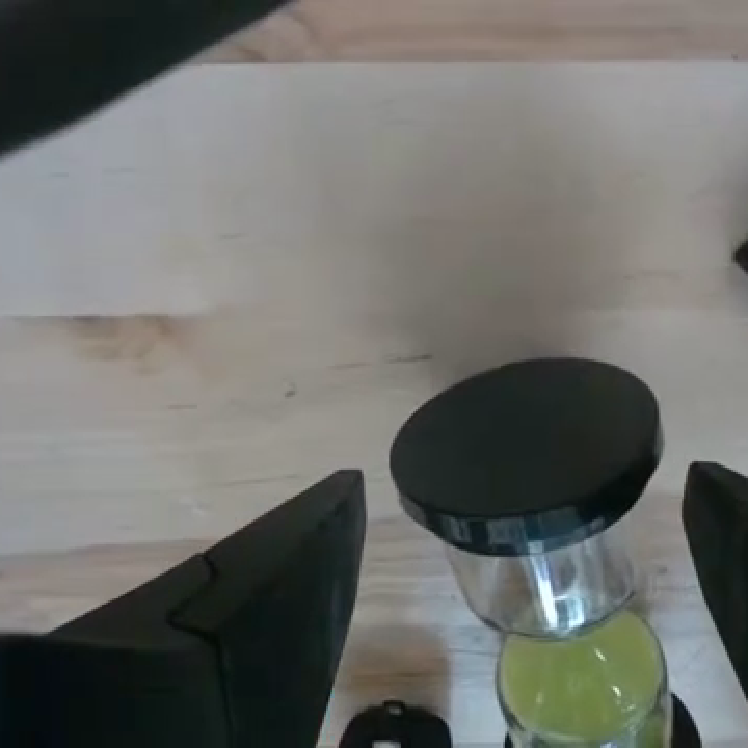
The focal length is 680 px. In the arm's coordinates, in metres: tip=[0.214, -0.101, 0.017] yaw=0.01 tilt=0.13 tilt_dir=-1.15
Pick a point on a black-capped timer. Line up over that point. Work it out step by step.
Black-capped timer: at (528, 518)
Going straight down, the gripper lands at: (534, 497)
Offset right in the picture: about -0.003 m
Offset up in the picture: about 0.006 m (as if seen from straight overhead; perspective puts the point's pixel below the landing spot)
Picture right, in the arm's axes = (cos(yaw), sin(yaw)) = (cos(0.01), sin(0.01)) = (1.000, 0.010)
Picture up, in the arm's axes = (-sin(yaw), cos(yaw)) = (-0.010, 1.000)
Move = offset right * picture right + offset up * picture up = -0.003 * (1.000, 0.010) + 0.006 * (-0.010, 1.000) = (-0.003, 0.006) m
Target = tip + move = (0.214, -0.101) + (-0.003, 0.006) = (0.211, -0.095) m
Length of the move = sqrt((-0.003)^2 + 0.006^2) = 0.007 m
Already lined up (within 0.02 m)? 0.007 < 0.02, so yes
